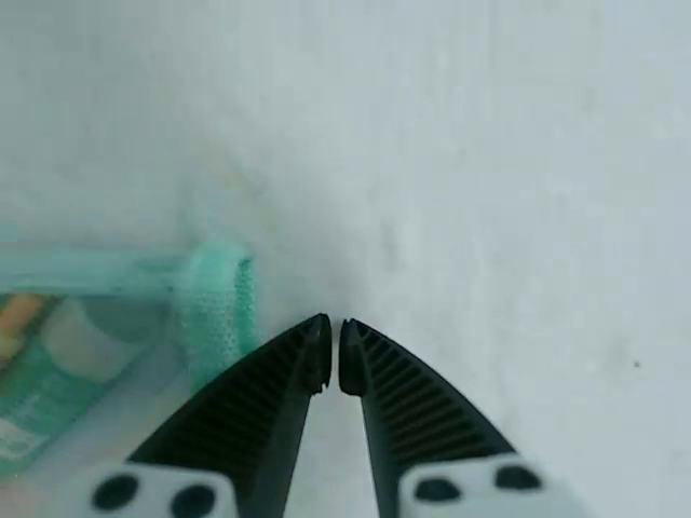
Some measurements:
**Question:** How far is the spot at pixel [143, 190] from me, looking through this camera?
A. 9.9 centimetres
B. 14.5 centimetres
**Answer:** B

**Question:** Which lies at a shorter distance from the camera: the spot at pixel [396, 360] or the spot at pixel [369, 33]?
A. the spot at pixel [369, 33]
B. the spot at pixel [396, 360]
**Answer:** B

**Question:** Does the gap between the lens and the spot at pixel [157, 19] exceed 31 centimetres?
A. Yes
B. No
**Answer:** B

**Question:** Can you tell how far the spot at pixel [286, 202] is from the camera?
A. 4.2 centimetres
B. 6.4 centimetres
C. 9.8 centimetres
D. 14.8 centimetres
**Answer:** D

**Question:** Work out how far the spot at pixel [176, 110] is from the camera's viewpoint.
A. 29.3 centimetres
B. 13.9 centimetres
**Answer:** B

**Question:** If I'm looking through this camera, how far away is the spot at pixel [164, 355]?
A. 8.7 centimetres
B. 5.5 centimetres
C. 22.4 centimetres
D. 14.0 centimetres
**Answer:** D

